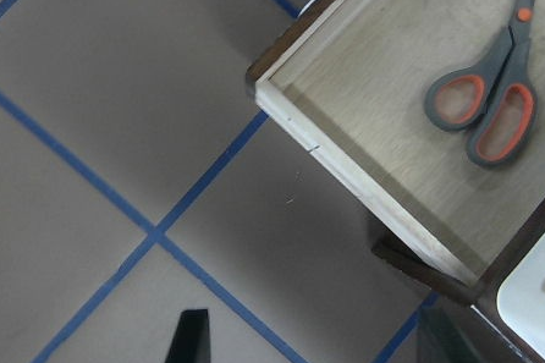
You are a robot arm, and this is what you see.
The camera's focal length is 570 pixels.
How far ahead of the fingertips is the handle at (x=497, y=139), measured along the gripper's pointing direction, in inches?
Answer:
approximately 11.2 in
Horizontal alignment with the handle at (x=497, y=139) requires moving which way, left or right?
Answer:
right
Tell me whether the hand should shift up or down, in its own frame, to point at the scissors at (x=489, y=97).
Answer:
up
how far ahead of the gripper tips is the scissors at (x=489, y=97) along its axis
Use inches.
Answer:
approximately 11.5 in
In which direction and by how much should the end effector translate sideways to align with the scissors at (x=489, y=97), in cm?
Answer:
right by 16.1 cm
